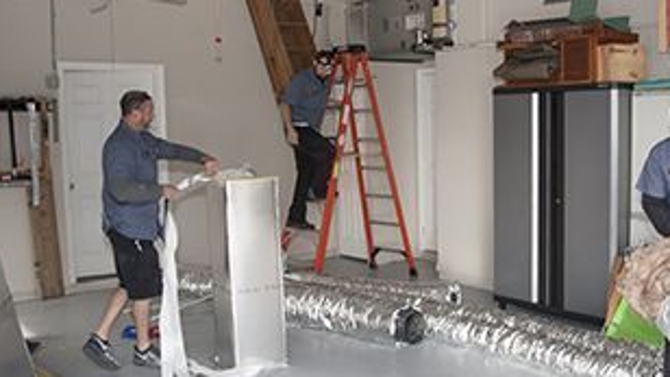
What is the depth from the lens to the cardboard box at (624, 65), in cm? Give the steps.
Edges: (596, 62), (645, 62)
Physical size parallel to the image plane ≈ 32.6 cm
Size in pixels = 645 - 596 = 49 px
Focal length ≈ 760 px
Depth = focal length · physical size / size in pixels = 760 · 32.6 / 49 = 505.6 cm
